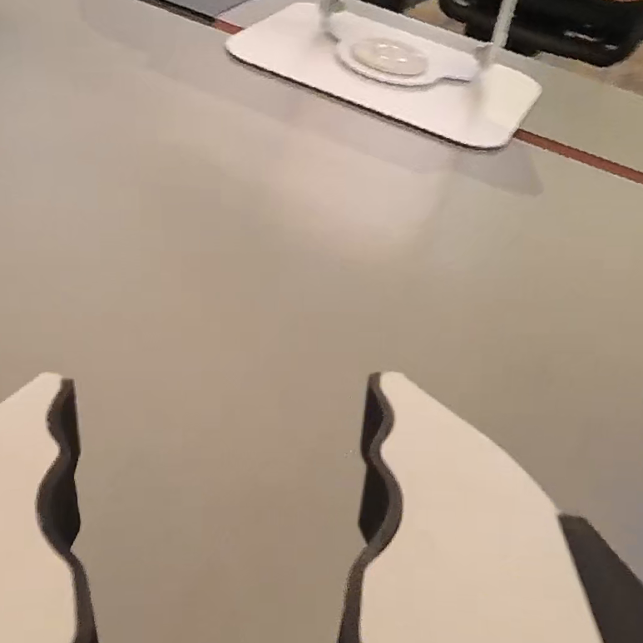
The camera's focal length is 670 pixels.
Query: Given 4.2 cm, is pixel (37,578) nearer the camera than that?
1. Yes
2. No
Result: 2
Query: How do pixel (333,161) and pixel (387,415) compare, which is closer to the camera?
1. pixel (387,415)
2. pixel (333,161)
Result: 1
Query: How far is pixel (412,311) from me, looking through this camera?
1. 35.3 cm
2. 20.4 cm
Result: 1
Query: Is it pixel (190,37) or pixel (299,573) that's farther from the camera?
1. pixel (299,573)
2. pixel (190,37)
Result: 2
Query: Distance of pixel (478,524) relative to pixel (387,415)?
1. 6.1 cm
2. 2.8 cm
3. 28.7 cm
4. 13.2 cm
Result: 2
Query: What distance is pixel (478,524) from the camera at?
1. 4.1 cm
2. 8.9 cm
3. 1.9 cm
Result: 2
